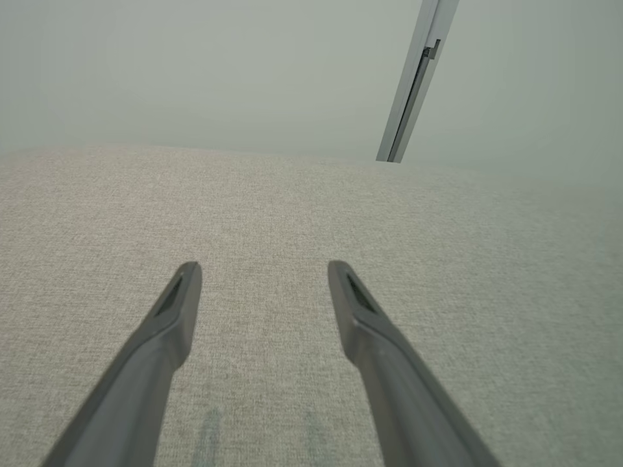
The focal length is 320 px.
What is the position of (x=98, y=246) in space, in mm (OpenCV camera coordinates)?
(-159, 9, 219)

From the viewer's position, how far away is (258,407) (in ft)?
0.497

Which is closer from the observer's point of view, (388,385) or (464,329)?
(388,385)

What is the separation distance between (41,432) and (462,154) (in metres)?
0.866

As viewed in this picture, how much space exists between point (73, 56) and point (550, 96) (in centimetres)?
96.8

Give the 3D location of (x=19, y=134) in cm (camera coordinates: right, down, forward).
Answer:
(-62.1, -21.4, 60.2)

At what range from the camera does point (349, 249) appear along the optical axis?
0.260 m

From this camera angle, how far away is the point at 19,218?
236 millimetres

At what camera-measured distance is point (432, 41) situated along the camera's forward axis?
25.73 inches

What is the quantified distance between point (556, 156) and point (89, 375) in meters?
0.996

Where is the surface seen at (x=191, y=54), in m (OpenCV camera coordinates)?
(-0.223, -0.335, 0.580)

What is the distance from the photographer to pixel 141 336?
7.1 centimetres

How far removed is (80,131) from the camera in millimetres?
622

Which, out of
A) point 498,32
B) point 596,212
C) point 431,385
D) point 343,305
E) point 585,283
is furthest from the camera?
point 498,32

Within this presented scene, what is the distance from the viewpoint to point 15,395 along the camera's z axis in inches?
5.18

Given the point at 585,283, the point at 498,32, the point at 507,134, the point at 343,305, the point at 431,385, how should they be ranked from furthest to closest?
the point at 507,134, the point at 498,32, the point at 585,283, the point at 343,305, the point at 431,385

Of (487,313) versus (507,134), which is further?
(507,134)

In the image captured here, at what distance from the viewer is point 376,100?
2.258 feet

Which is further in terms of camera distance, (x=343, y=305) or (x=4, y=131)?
(x=4, y=131)

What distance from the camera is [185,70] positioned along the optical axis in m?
0.593

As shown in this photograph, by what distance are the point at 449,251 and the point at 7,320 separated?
1.033ft

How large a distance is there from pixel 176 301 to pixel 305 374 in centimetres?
11.0

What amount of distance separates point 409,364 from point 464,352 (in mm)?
153
